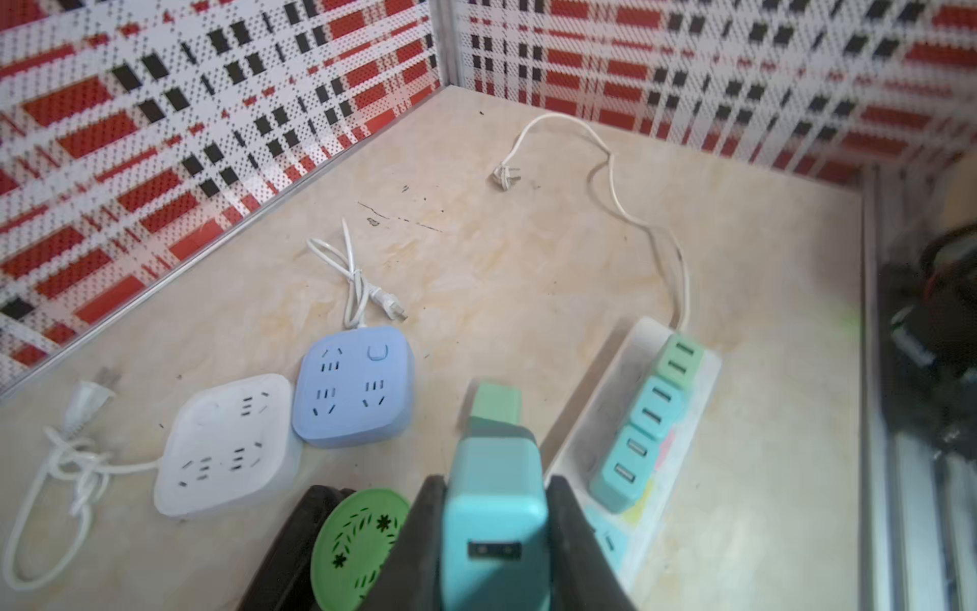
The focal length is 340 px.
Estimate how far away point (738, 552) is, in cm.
24.8
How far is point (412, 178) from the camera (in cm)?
52.8
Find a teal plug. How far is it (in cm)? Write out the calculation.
Position in the image: (496, 512)
Edges: (446, 497), (545, 497)
Size in pixels = 545 - 446 = 99 px
Actual size ≈ 2.2 cm
Distance = focal length × actual size / size in pixels = 340 × 2.2 / 99 = 7.6 cm
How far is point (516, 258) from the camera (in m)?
0.423
